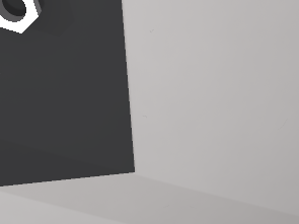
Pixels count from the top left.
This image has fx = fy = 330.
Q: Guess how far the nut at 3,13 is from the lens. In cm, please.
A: 30.5 centimeters from the camera.
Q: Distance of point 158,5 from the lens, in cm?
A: Close to 33.0 centimeters.
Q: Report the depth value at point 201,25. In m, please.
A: 0.345 meters, roughly.
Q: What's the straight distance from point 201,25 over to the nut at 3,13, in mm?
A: About 187 millimeters, straight-line.
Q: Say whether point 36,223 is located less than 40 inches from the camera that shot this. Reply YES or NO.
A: YES
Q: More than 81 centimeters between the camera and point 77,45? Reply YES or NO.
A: NO
